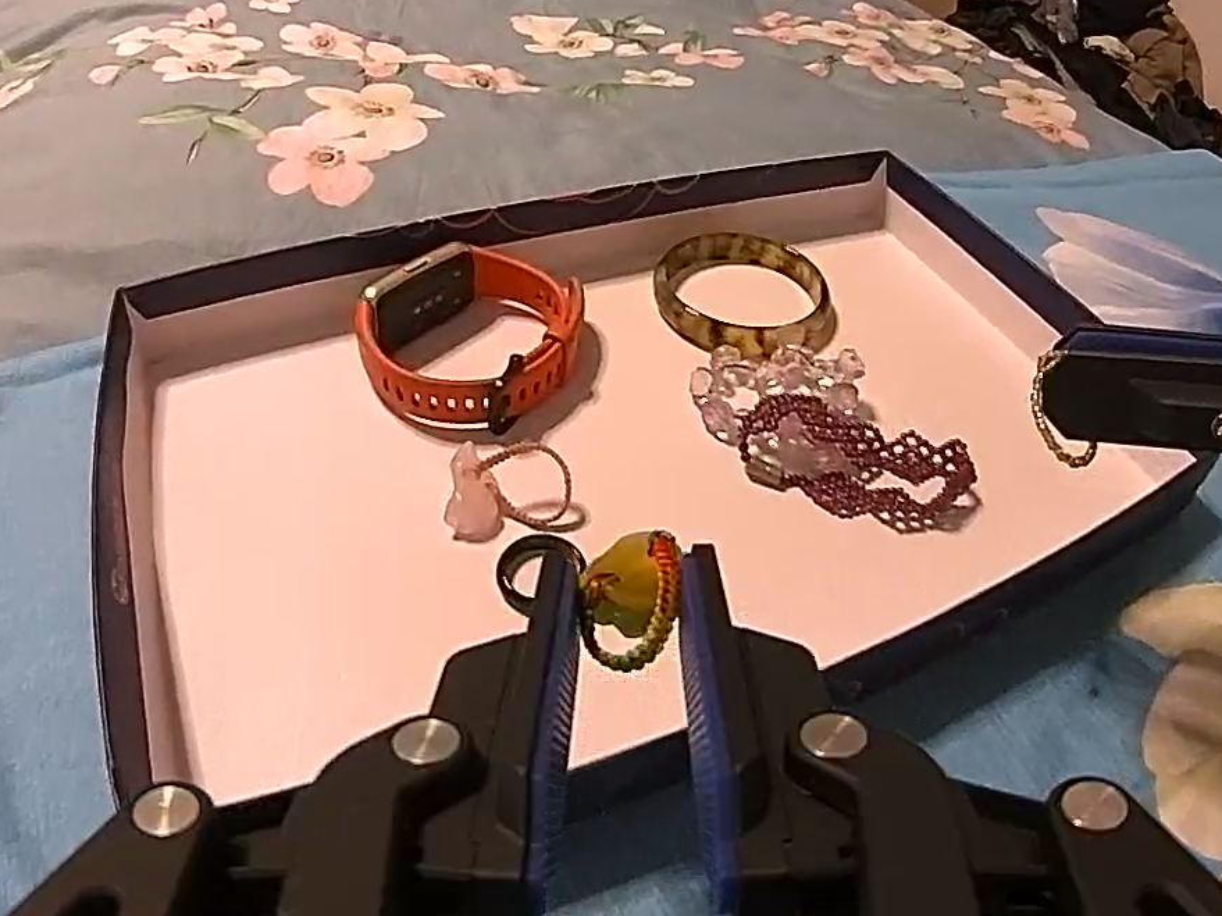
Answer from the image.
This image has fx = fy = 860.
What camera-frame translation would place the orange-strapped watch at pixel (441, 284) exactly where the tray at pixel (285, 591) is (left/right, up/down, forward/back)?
1.0 inches left, then 3.2 inches down, then 2.9 inches back

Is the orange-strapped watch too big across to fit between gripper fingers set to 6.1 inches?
no

